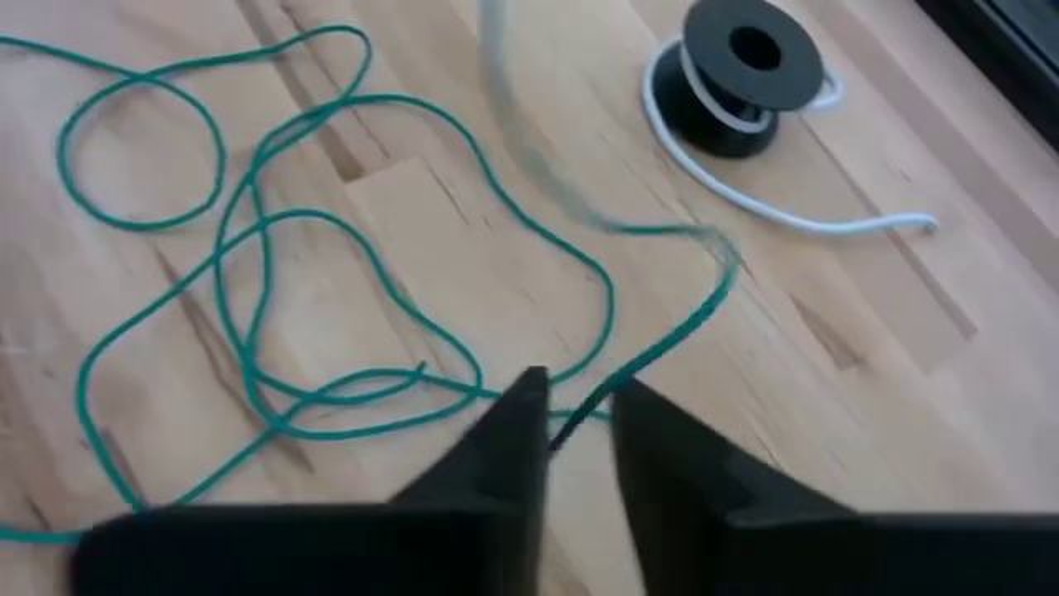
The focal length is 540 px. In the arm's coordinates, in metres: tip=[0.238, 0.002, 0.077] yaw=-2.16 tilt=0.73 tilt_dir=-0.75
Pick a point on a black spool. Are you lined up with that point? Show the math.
Black spool: at (752, 48)
Spot straight below the gripper: (528, 440)
Gap right in the image ≈ 0.099 m
Gap up in the image ≈ 0.173 m
Image right, in the arm's axes = (cos(yaw), sin(yaw)) = (cos(-2.16), sin(-2.16)) = (-0.556, -0.831)
Image up, in the arm's axes = (-sin(yaw), cos(yaw)) = (0.831, -0.556)
Move = gap right × image right + gap up × image up = 0.099 × (-0.556, -0.831) + 0.173 × (0.831, -0.556) = (0.089, -0.178) m
Goal = tip + move = (0.238, 0.002) + (0.089, -0.178) = (0.327, -0.176) m
Length of the move = √(0.089² + (-0.178)²) = 0.199 m
Lined up (within 0.02 m)? 0.199 ≥ 0.02, so no
